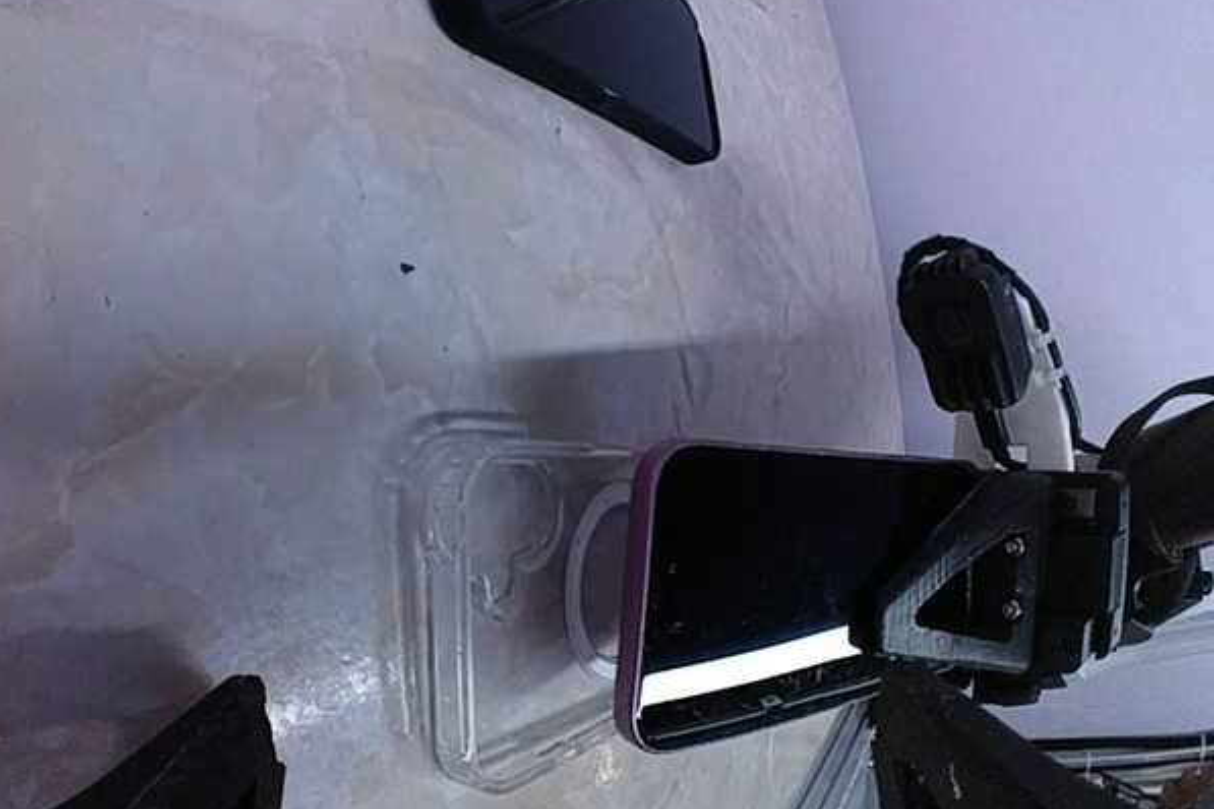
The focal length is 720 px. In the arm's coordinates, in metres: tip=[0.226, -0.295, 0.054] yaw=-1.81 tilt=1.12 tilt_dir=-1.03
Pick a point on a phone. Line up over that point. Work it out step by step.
Phone: pixel (755, 545)
Spot straight below the gripper: (359, 674)
Gap right in the image ≈ 0.074 m
Gap up in the image ≈ 0.022 m
Image right, in the arm's axes = (cos(yaw), sin(yaw)) = (cos(-1.81), sin(-1.81)) = (-0.237, -0.972)
Image up, in the arm's axes = (-sin(yaw), cos(yaw)) = (0.972, -0.237)
Move = gap right × image right + gap up × image up = 0.074 × (-0.237, -0.972) + 0.022 × (0.972, -0.237) = (0.004, -0.077) m
Goal = tip + move = (0.226, -0.295) + (0.004, -0.077) = (0.230, -0.372) m
Distance to move = √(0.004² + (-0.077)²) = 0.077 m
Lined up before moving (within 0.02 m)? 0.077 ≥ 0.02, so no
